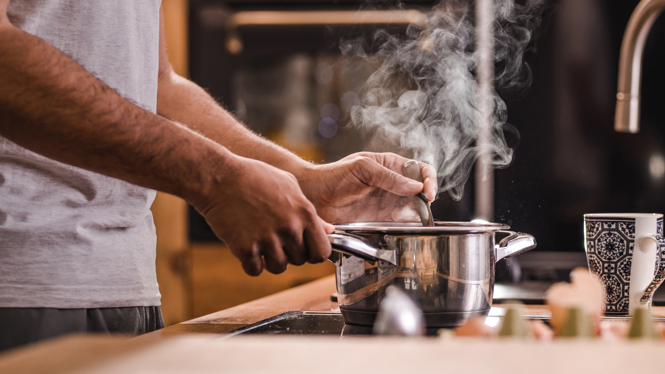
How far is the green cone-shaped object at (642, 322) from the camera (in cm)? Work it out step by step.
Edge pixels: (642, 307), (642, 338)
True size: about 2.5 cm
Size in the image = 338 - 307 = 31 px
Focal length: about 1510 px
Depth = focal length * true size / size in the image = 1510 * 2.5 / 31 = 121.8 cm
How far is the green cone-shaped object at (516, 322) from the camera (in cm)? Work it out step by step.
Edge pixels: (514, 305), (514, 337)
True size: about 2.5 cm
Size in the image = 337 - 305 = 32 px
Depth = focal length * true size / size in the image = 1510 * 2.5 / 32 = 118.0 cm
